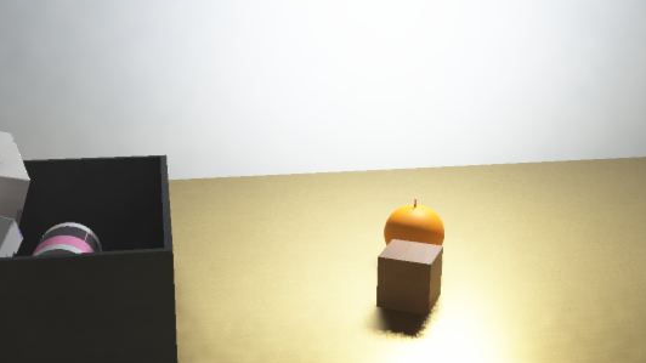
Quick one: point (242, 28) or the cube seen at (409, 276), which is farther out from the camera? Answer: Of the cube seen at (409, 276) and point (242, 28), the more remote from the camera is point (242, 28).
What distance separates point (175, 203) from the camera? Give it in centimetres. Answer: From where the picture was taken, point (175, 203) is about 117.6 cm away.
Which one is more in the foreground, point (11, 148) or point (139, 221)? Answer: Of point (11, 148) and point (139, 221), nearest the camera position is point (11, 148).
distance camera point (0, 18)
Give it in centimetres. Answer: Seen from the camera, point (0, 18) lies at a depth of 117.2 cm.
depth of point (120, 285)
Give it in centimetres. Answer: Point (120, 285) lies at roughly 67.4 cm from the camera.
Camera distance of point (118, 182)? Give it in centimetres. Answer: Relative to the camera, point (118, 182) sits at a depth of 94.8 cm.
